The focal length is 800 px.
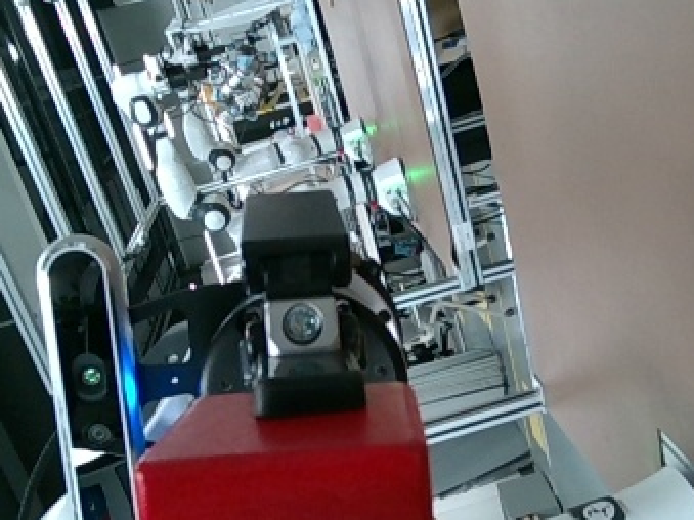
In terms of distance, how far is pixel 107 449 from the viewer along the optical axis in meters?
0.368

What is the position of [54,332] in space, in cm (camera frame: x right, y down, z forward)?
(-13.0, 3.3, 36.1)

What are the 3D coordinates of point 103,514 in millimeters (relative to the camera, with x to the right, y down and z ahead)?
(-113, 119, 371)

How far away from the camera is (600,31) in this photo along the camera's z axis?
847 millimetres

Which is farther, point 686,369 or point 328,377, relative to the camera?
point 686,369

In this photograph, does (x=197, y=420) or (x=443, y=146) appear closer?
(x=197, y=420)

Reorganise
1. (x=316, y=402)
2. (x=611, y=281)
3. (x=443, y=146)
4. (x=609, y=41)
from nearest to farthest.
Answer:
(x=316, y=402)
(x=609, y=41)
(x=611, y=281)
(x=443, y=146)

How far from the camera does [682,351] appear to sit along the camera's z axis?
853 mm

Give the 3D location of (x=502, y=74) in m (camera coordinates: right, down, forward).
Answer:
(0.253, -0.300, 1.283)

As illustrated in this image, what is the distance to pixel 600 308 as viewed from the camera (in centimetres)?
109.1

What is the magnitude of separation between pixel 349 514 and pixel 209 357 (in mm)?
184

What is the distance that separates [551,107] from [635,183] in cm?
25.2

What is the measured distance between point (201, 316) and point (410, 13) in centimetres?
161.7

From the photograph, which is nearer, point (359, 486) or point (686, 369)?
point (359, 486)

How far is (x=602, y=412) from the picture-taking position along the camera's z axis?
121.2cm

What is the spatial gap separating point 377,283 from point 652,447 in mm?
809

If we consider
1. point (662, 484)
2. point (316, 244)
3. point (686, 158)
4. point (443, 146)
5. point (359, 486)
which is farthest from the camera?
point (443, 146)

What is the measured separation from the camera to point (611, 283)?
3.367 ft

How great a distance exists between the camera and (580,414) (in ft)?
4.452

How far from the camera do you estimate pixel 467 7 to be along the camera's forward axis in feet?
4.538

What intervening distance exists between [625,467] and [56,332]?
102.9cm

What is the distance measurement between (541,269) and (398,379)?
105.8cm

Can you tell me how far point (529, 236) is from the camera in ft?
4.568
